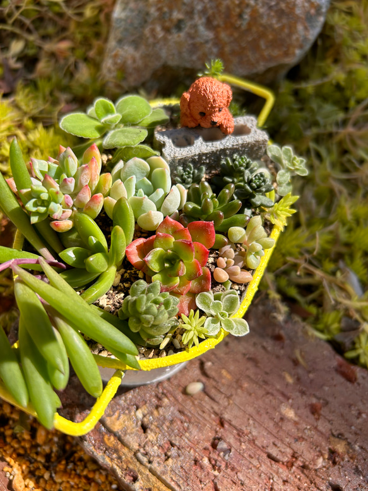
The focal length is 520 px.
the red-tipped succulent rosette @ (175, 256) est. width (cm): 3.1
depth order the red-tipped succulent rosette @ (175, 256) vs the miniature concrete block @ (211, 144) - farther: miniature concrete block
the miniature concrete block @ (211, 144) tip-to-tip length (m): 0.048
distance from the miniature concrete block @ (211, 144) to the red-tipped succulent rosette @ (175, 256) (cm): 5.8
